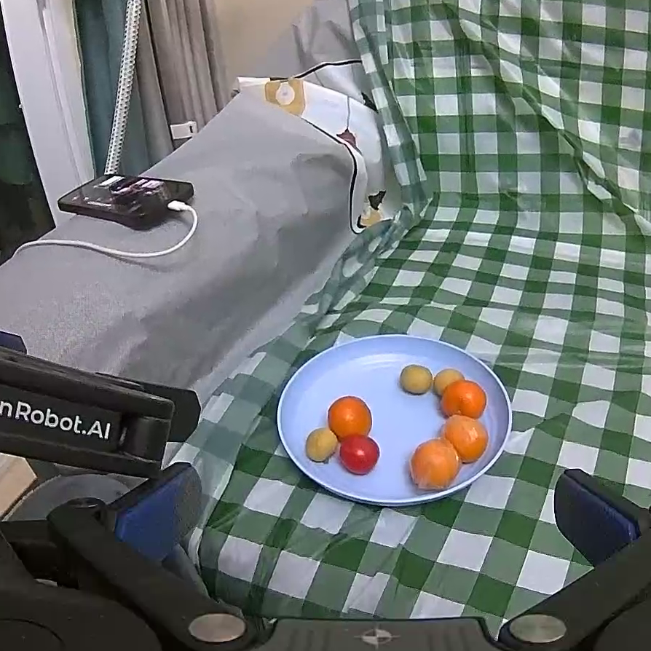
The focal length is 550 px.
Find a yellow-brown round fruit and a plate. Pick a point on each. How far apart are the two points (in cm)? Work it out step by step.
Yellow-brown round fruit: pixel (446, 378), depth ≈ 49.2 cm
Plate: pixel (365, 368), depth ≈ 52.0 cm
Difference in the image plane ≈ 7.4 cm
Depth difference = 52.0 - 49.2 = 2.8 cm
Total distance = √(difference in the image plane² + depth difference²) = √(7.4² + 2.8²) = 7.9 cm
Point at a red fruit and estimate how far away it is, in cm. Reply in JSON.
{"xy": [356, 451], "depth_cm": 42.2}
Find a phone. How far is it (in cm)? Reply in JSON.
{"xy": [129, 201], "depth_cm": 47.6}
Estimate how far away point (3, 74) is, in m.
0.951
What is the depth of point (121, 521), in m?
0.090
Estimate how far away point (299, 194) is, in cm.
61.7
